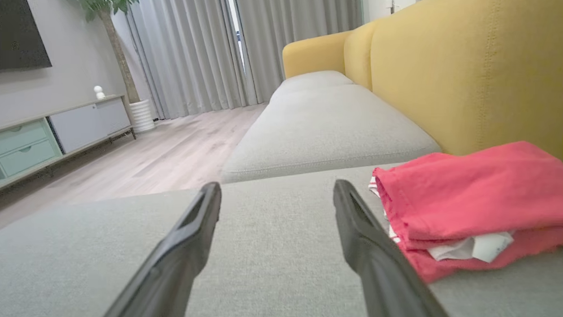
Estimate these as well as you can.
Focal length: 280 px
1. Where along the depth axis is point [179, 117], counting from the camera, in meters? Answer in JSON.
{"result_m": 3.948}
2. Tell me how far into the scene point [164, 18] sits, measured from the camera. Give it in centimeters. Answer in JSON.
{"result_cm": 353.5}
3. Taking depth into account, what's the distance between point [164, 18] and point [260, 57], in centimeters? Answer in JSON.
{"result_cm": 132.9}
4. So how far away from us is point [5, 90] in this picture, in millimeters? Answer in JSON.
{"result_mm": 2014}
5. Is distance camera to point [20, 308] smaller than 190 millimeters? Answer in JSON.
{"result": false}
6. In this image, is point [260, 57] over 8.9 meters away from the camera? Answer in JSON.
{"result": false}
